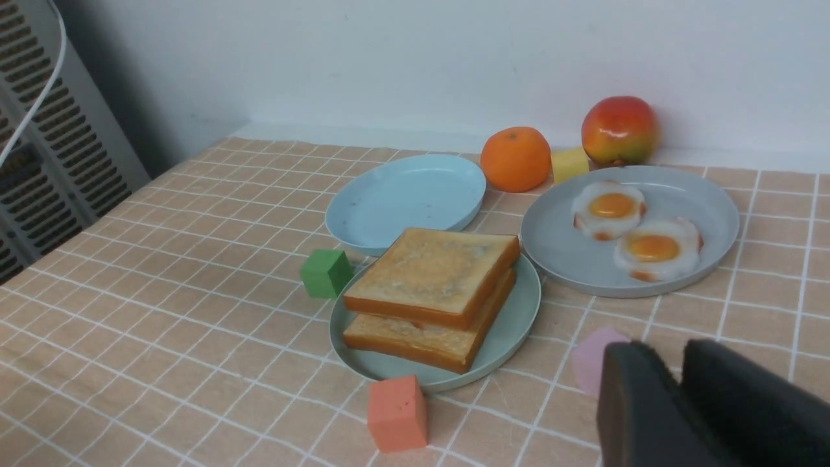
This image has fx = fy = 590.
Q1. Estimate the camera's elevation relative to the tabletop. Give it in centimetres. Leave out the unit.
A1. 35.0

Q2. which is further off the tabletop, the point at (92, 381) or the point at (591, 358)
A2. point at (591, 358)

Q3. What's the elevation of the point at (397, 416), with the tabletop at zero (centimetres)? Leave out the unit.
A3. 3.3

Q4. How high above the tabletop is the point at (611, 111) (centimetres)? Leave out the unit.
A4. 7.1

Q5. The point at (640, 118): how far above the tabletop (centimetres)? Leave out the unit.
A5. 6.1

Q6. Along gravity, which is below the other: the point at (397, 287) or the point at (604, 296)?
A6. point at (604, 296)

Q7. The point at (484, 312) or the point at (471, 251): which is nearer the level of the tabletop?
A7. point at (484, 312)

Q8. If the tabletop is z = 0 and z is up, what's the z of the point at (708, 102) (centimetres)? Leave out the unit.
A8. 5.1

